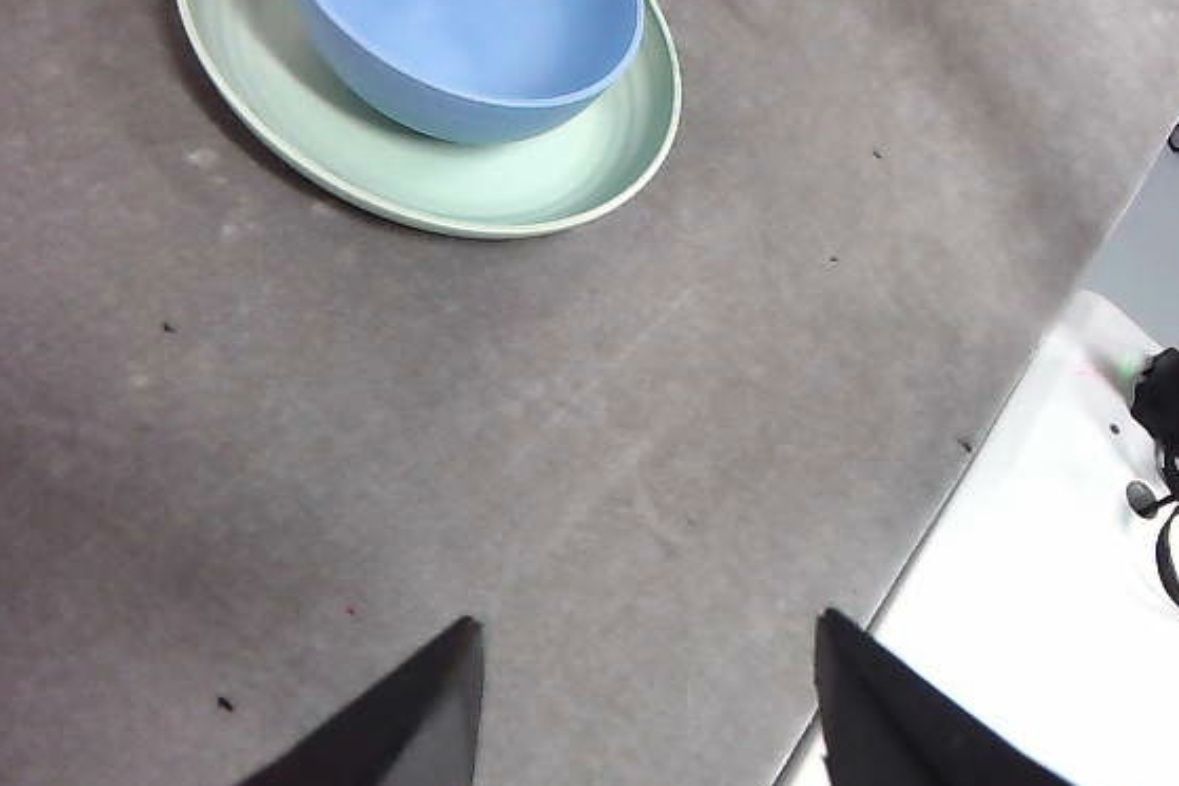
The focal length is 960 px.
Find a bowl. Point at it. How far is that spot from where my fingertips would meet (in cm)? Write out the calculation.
Where the fingertips would meet: at (660, 642), depth ≈ 12.3 cm
Bowl: at (462, 13), depth ≈ 41.6 cm
Ahead = object depth - fingertip depth = 41.6 - 12.3 = 29.3 cm
Right of the fingertips ≈ -8.3 cm
Down from the fingertips ≈ -20.2 cm
Straight-line distance = sqrt(ahead^2 + right^2 + down^2) = sqrt(29.3^2 + (-8.3)^2 + (-20.2)^2) = 36.5 cm
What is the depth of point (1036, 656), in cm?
40.8
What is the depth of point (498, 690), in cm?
31.1
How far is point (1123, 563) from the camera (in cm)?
45.2
